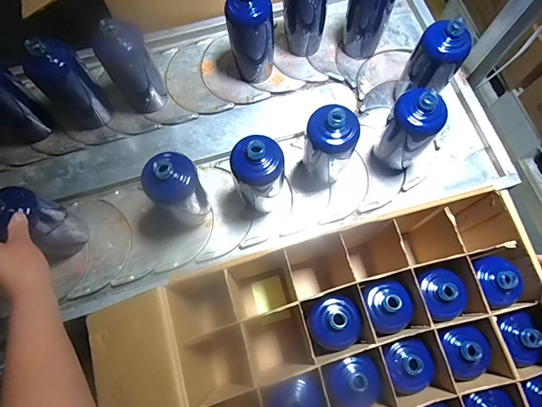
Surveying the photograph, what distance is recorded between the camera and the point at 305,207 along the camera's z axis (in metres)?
0.674

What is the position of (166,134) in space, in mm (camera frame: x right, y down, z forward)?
(-205, -135, 705)

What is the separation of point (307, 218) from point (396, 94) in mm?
320

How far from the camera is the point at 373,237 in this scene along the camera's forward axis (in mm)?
695

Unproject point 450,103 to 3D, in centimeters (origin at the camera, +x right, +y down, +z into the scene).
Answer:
(38.4, -21.2, 76.1)

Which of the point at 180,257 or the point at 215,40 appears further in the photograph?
the point at 215,40

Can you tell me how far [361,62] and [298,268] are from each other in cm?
45.1

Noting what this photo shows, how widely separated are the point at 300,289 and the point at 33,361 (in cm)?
46.9

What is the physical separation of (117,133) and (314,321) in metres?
0.518

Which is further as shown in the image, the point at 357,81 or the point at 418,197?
the point at 357,81

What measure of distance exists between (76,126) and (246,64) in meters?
0.356

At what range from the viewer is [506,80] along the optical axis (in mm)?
1400

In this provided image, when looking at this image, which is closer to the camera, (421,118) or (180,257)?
(421,118)

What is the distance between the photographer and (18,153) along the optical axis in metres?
0.706

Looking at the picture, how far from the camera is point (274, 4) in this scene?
766 millimetres

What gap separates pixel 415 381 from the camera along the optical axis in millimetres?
507

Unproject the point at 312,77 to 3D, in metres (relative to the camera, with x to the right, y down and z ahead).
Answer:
(0.087, -0.262, 0.752)

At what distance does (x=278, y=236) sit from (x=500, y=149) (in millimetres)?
458

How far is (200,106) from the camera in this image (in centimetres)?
73.7

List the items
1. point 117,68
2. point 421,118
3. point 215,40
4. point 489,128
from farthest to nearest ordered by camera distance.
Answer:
point 215,40 > point 489,128 > point 117,68 > point 421,118

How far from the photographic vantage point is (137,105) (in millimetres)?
702

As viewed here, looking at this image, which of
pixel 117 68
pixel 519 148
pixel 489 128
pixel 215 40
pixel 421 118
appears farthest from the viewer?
pixel 519 148

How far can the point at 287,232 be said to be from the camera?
25.69 inches
